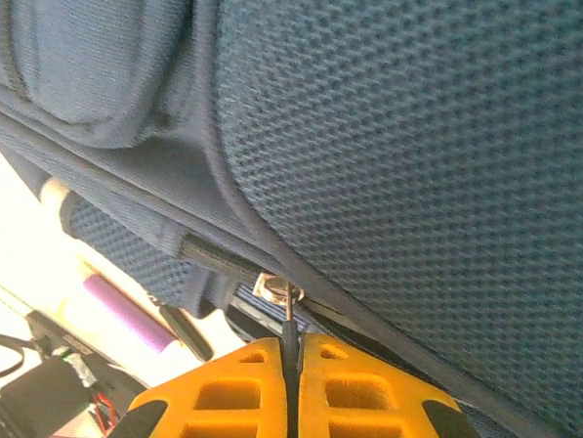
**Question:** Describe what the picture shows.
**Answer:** An orange and black gripper is at the zipper of a dark blue textured fabric bag, with a purple cylinder and some dark items with wires on a bright surface behind it.

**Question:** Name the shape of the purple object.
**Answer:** a long cylinder

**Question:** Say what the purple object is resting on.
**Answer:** a white surface

**Question:** Which has the lower depth value, point (x=16, y=260) or point (x=487, y=194)? Return JSON.
**Answer:** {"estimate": "point (x=487, y=194)"}

